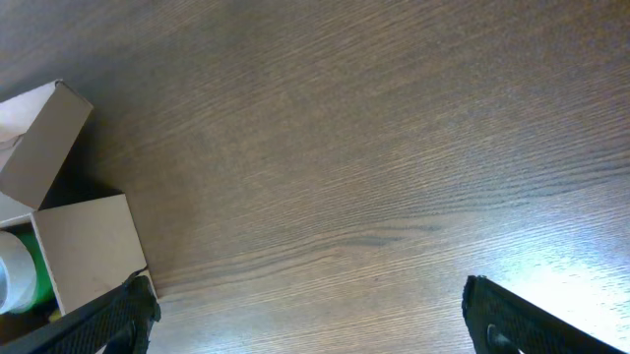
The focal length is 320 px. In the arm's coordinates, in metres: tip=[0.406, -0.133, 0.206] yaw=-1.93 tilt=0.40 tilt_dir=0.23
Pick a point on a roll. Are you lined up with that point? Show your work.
Roll: pixel (18, 270)
Spot straight below the gripper: (364, 190)
Error right in the image ≈ -0.355 m
Error up in the image ≈ -0.091 m
Image right, in the arm's axes = (cos(yaw), sin(yaw)) = (cos(-1.93), sin(-1.93)) = (-0.352, -0.936)
Image up, in the arm's axes = (-sin(yaw), cos(yaw)) = (0.936, -0.352)
Move = error right × image right + error up × image up = -0.355 × (-0.352, -0.936) + (-0.091) × (0.936, -0.352) = (0.040, 0.364) m
Target = tip + move = (0.406, -0.133) + (0.040, 0.364) = (0.446, 0.231) m
Length of the move = √(0.040² + 0.364²) = 0.366 m
Lined up (within 0.02 m)? 0.366 ≥ 0.02, so no
